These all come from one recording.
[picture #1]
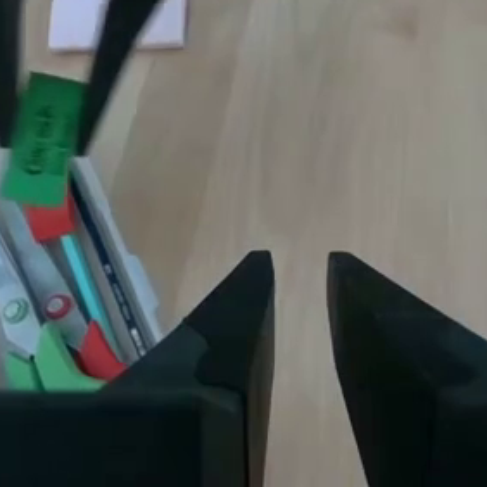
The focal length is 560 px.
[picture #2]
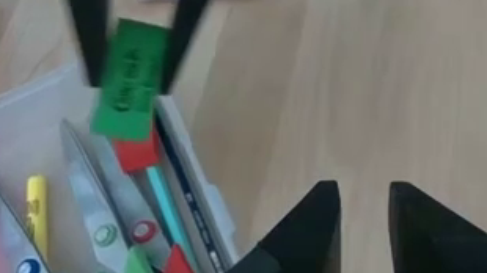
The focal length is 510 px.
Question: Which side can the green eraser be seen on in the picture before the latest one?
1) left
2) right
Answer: 1) left

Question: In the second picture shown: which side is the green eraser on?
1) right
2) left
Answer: 2) left

